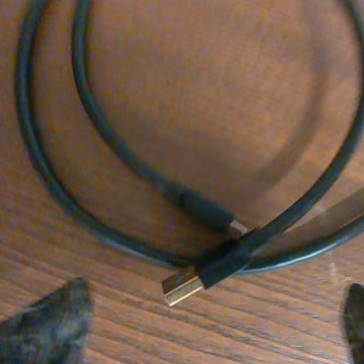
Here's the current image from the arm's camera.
(1) Robot, is the gold-tipped plug seen at <181, 286> under 5 cm from your finger tips? (yes/no)
Solution: yes
